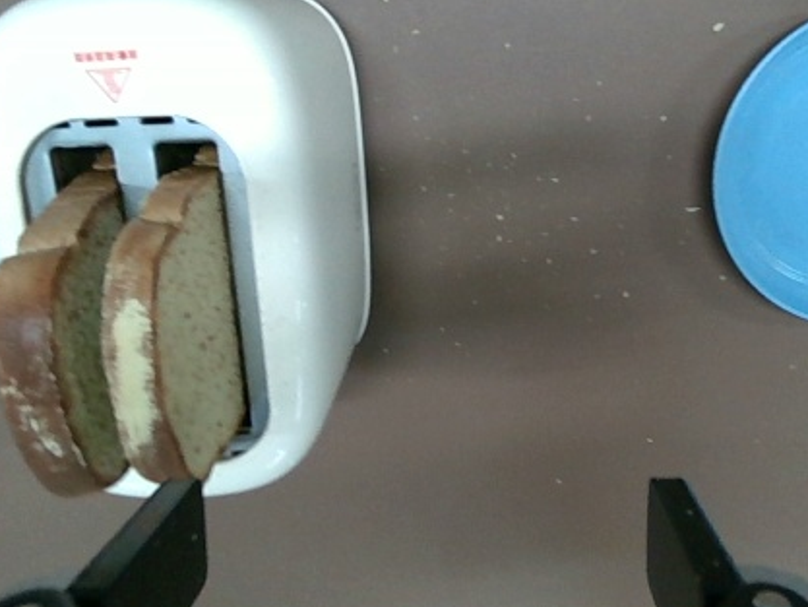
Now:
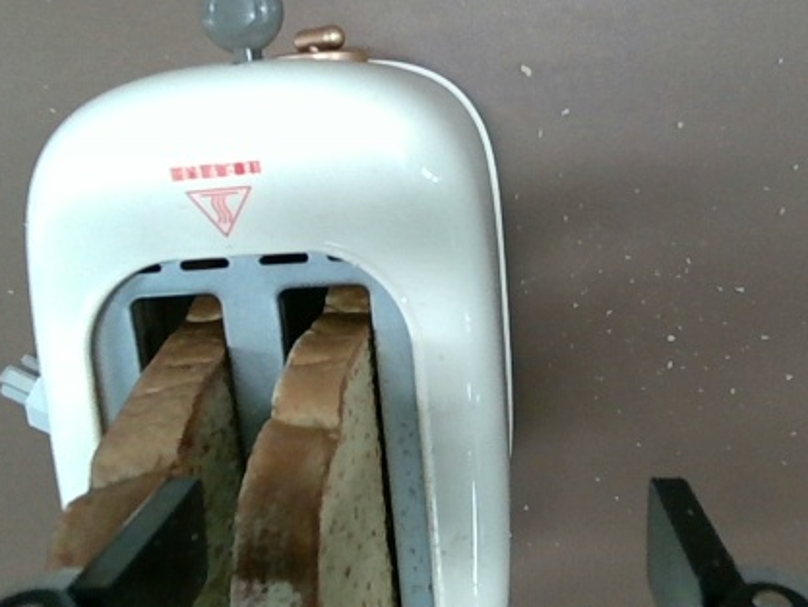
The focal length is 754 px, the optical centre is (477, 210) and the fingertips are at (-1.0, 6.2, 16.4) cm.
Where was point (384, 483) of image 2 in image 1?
[231, 283]
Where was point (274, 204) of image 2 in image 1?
[147, 81]
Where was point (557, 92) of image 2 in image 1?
[408, 15]
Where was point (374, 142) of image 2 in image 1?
[219, 40]
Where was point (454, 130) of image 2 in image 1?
[284, 35]
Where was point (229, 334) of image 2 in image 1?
[120, 174]
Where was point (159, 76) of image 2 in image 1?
out of view
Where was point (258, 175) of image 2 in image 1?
[136, 60]
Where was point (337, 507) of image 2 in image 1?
[177, 270]
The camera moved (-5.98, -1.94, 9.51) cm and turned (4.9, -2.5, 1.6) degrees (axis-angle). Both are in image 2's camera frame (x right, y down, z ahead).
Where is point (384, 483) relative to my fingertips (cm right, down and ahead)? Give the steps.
In image 1: (231, 283)
Lens distortion: small
Corrected for the turn = (231, 283) rotated by (-4.9, 2.5, -1.6) degrees = (267, 354)
Disparity in y = 354 − 483 = -129 px
Pixels from centre = 354 − 210 = 144 px
Depth = (focal length × move down − pixels from centre × move ahead) / disparity = (754 × (-1.94) − 144 × 9.51) / (-129) = (-1462.76 − 1369.44) / (-129) = -2832.2 / (-129) = 22.0 cm
Right of the camera = (x − centre x) × depth / focal length = (384 − 477) × 22.0 / 754 = -2.7 cm
Down from the camera = (y − centre y) × depth / focal length = (483 − 210) × 22.0 / 754 = 8.0 cm
Offset = (right, down, depth) − fingertips = (-2.7, 8.0, 22.0) − (-1.0, 6.2, 16.4) = (-1.7, 1.8, 5.6) cm
Is that point where the fingertips would close? no
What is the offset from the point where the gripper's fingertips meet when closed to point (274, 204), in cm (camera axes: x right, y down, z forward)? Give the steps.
In image 1: (147, 81)
Lens distortion: small
Corrected for the turn = (147, 81) rotated by (-4.9, 2.5, -1.6) degrees = (186, 157)
Disparity in x = 186 − 274 = -88 px
Pixels from centre = 186 − 477 = -291 px
Depth = (focal length × move right − pixels from centre × move ahead) / disparity = (754 × (-5.98) − (-291) × 9.51) / (-88) = (-4508.92 − (-2767.41)) / (-88) = -1741.51 / (-88) = 19.8 cm
Right of the camera = (x − centre x) × depth / focal length = (274 − 477) × 19.8 / 754 = -5.3 cm
Down from the camera = (y − centre y) × depth / focal length = (204 − 210) × 19.8 / 754 = -0.2 cm
Offset = (right, down, depth) − fingertips = (-5.3, -0.2, 19.8) − (-1.0, 6.2, 16.4) = (-4.3, -6.4, 3.4) cm
Is that point where the fingertips would close? no
